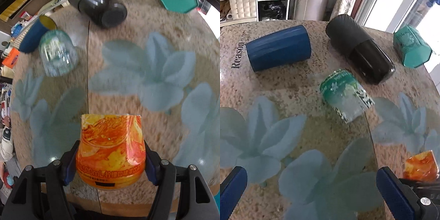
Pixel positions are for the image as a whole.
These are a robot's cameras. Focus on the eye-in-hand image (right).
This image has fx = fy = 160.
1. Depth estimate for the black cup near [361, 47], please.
about 10.9 in
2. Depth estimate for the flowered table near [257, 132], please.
about 9.5 in
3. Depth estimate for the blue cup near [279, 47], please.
about 9.8 in
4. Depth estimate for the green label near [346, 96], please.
about 9.0 in
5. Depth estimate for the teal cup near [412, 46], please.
about 12.3 in
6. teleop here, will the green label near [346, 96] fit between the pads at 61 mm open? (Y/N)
N
